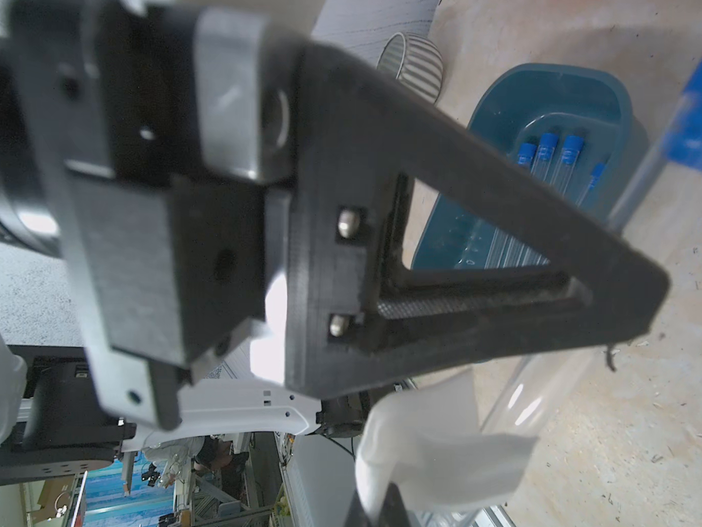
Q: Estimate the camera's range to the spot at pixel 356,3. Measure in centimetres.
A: The depth is 53.6 cm.
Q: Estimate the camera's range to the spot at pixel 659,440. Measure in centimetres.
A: 22.3 cm or so.
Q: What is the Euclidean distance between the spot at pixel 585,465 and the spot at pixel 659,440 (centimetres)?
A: About 6.1 cm apart.
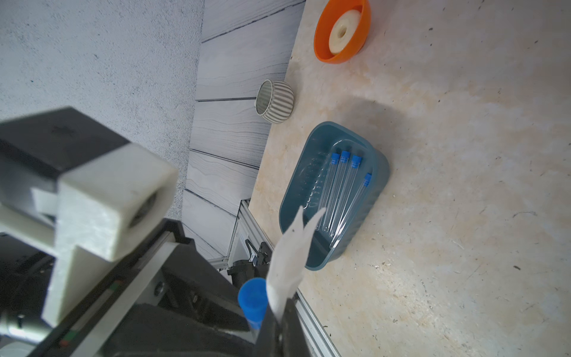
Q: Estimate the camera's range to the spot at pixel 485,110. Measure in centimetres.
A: The depth is 23.5 cm.
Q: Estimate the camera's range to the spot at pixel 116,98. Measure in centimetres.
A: 43.4 cm or so.
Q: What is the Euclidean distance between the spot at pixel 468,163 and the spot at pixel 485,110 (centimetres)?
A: About 5.9 cm apart.
